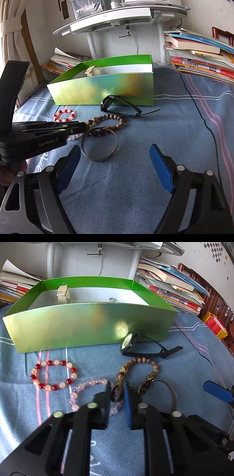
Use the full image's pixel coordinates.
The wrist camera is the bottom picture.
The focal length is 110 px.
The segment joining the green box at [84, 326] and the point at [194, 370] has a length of 21.5 centimetres.
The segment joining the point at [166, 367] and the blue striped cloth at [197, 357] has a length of 11.8 centimetres.
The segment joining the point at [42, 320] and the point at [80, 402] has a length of 11.0 centimetres.
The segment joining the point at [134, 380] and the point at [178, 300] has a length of 40.8 centimetres.
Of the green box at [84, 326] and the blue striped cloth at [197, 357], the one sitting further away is the blue striped cloth.
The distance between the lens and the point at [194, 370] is 18.2 centimetres.
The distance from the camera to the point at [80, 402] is 11.5 centimetres.
